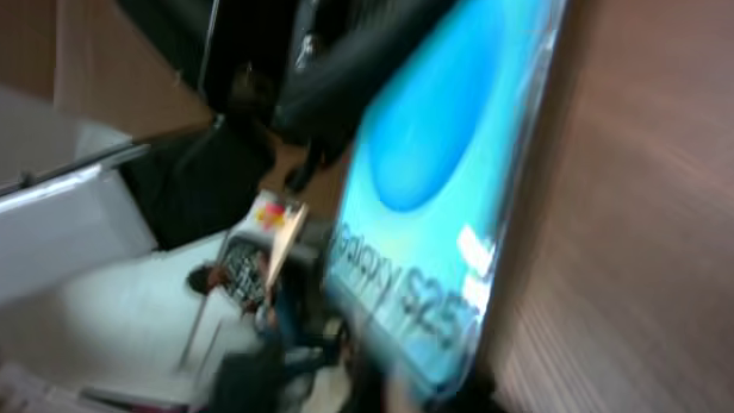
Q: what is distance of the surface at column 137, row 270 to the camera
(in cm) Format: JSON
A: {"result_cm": 257.6}
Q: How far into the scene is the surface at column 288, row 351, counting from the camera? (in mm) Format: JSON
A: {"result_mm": 2233}
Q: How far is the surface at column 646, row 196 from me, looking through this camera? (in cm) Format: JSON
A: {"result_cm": 23.5}
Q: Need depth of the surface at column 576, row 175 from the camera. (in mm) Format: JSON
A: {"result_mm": 290}
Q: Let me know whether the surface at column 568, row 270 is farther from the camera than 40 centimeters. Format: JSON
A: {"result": false}
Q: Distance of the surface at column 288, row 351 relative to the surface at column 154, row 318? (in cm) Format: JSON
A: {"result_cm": 120.3}
